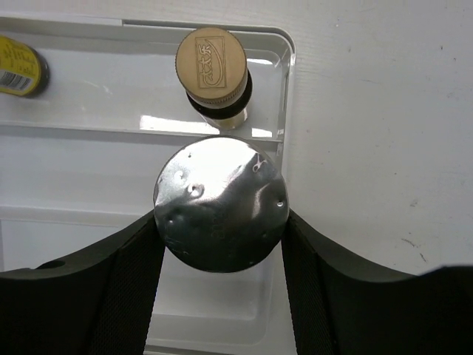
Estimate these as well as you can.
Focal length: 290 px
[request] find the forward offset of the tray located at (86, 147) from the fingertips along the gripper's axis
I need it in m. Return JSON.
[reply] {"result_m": 0.111}
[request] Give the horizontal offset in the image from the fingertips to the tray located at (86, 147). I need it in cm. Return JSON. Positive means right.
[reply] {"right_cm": -13.4}
